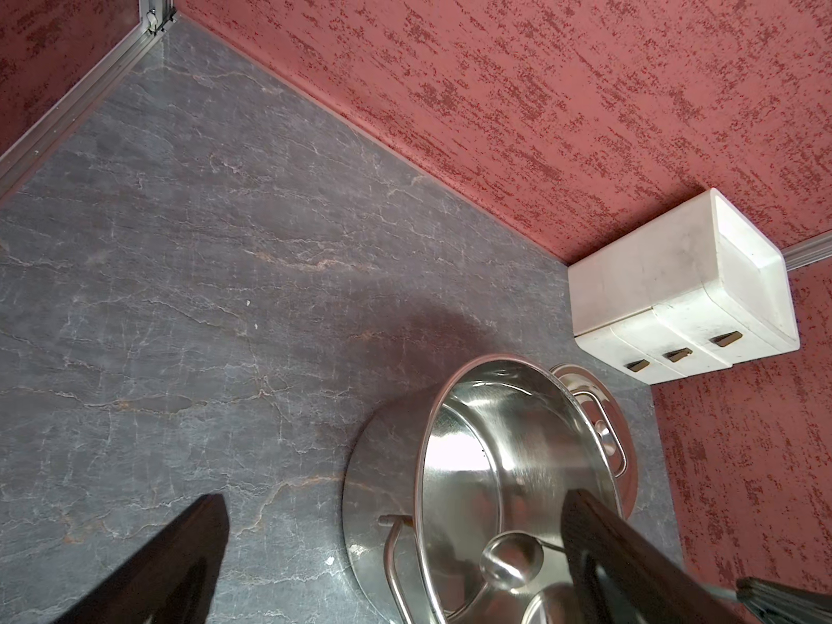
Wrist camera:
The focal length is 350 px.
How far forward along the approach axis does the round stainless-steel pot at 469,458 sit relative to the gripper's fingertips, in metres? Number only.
0.290
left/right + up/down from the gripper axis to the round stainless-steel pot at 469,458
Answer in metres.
right by 0.106, down by 0.310
